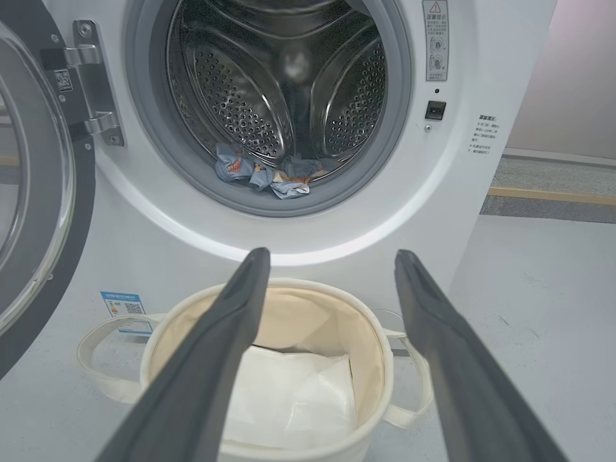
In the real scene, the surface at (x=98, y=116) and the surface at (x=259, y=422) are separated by 463 mm, point to point.
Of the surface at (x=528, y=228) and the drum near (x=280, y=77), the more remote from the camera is the surface at (x=528, y=228).
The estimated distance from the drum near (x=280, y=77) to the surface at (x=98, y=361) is 672 mm.
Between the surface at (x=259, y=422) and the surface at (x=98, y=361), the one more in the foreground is the surface at (x=259, y=422).
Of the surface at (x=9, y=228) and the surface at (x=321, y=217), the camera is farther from the surface at (x=321, y=217).
